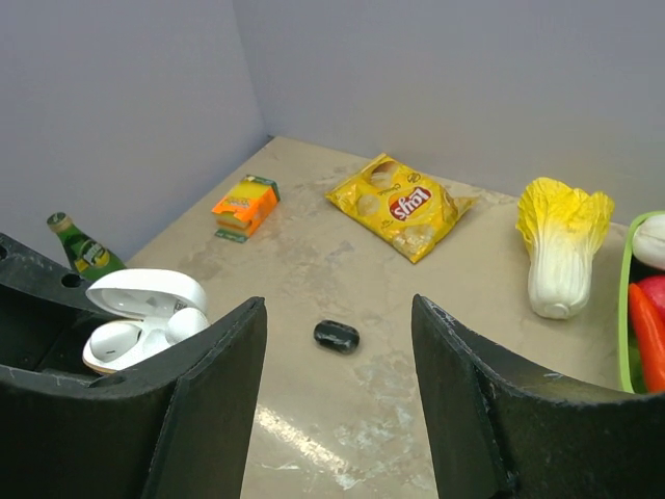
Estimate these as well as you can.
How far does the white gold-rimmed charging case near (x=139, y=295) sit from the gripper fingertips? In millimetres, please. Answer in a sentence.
The distance separating the white gold-rimmed charging case near (x=139, y=295) from the fingertips is 79 millimetres.
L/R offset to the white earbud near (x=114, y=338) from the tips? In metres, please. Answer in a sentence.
For the fingers to line up with the white earbud near (x=114, y=338), the hand should shift 0.086 metres to the left.
